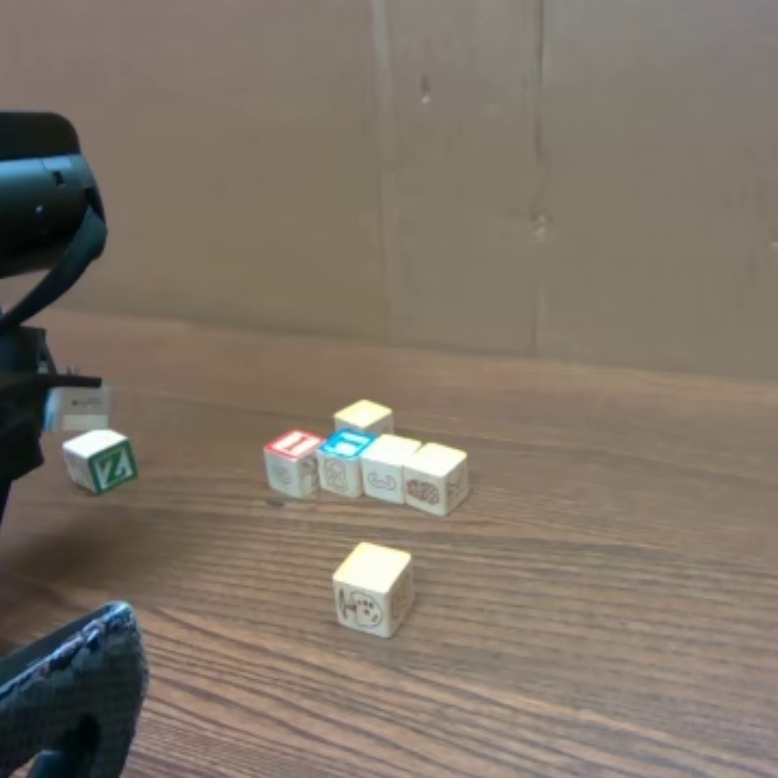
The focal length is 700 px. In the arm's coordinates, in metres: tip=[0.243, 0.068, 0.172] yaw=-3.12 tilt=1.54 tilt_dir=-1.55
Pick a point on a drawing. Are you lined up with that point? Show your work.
Drawing: at (424, 489)
Spot straight below the gripper: below the image
Error right in the image ≈ -0.038 m
Error up in the image ≈ 0.289 m
Image right, in the arm's axes = (cos(yaw), sin(yaw)) = (cos(-3.12), sin(-3.12)) = (-1.000, -0.022)
Image up, in the arm's axes = (-sin(yaw), cos(yaw)) = (0.022, -1.000)
Move = error right × image right + error up × image up = -0.038 × (-1.000, -0.022) + 0.289 × (0.022, -1.000) = (0.044, -0.288) m
Target = tip + move = (0.243, 0.068) + (0.044, -0.288) = (0.287, -0.220) m
Distance to move = √(0.044² + (-0.288)²) = 0.291 m
Lined up (within 0.02 m)? 0.291 ≥ 0.02, so no
